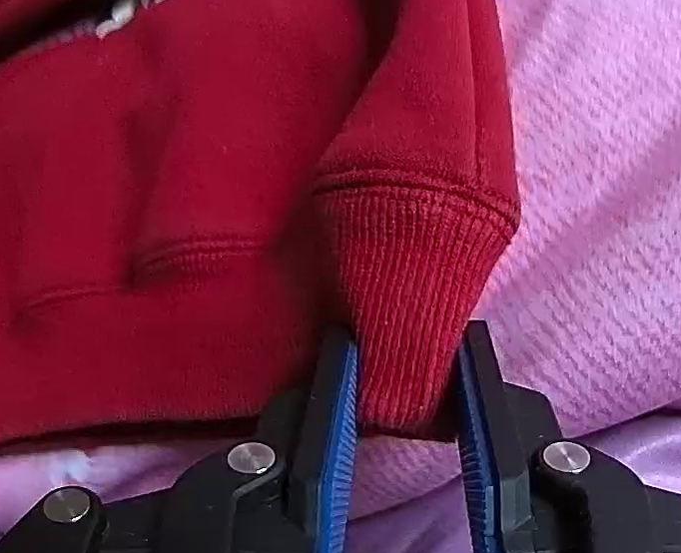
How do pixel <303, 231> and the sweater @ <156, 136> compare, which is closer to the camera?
pixel <303, 231>
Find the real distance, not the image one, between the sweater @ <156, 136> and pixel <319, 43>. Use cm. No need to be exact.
6
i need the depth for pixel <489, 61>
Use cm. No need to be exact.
14
